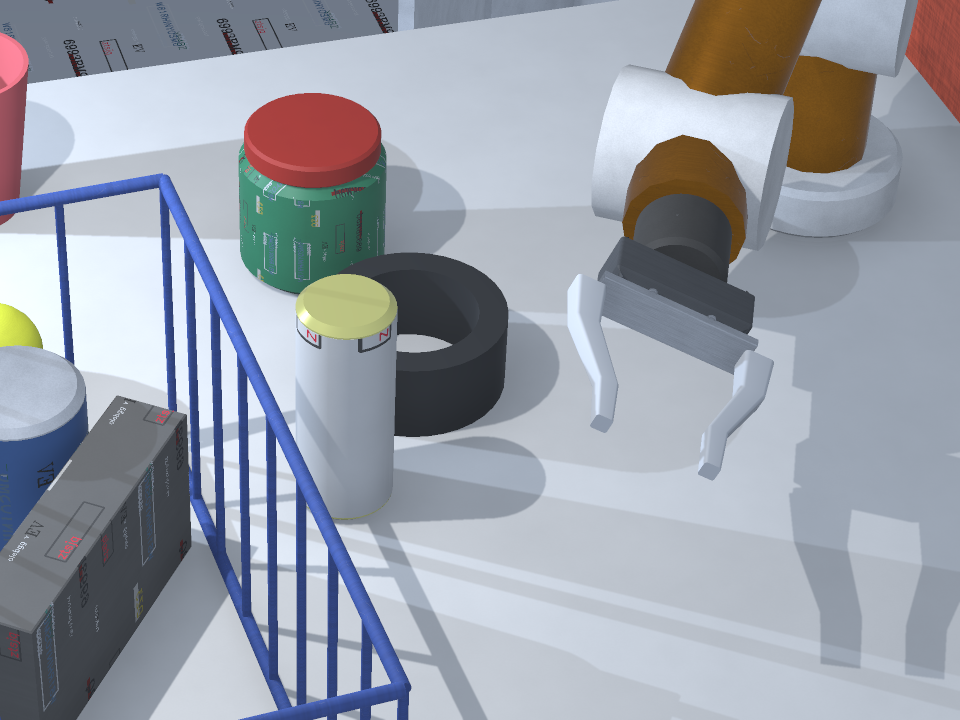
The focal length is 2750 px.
Query: please estimate depth for the jar @ (310, 189)
Round it. Answer in a sentence.
Result: The z-distance from the camera to the jar @ (310, 189) is 1.6 m.
Query: Between point (831, 189) and the can @ (347, 391), which is at greater depth? Answer in a sentence.
Result: In this photo, of point (831, 189) and the can @ (347, 391), the more distant one is point (831, 189).
Query: checking depth order, point (43, 648) or point (363, 197) nearer the camera? Answer in a sentence.
Result: Of the two, point (43, 648) and point (363, 197), the one nearest the camera is point (43, 648).
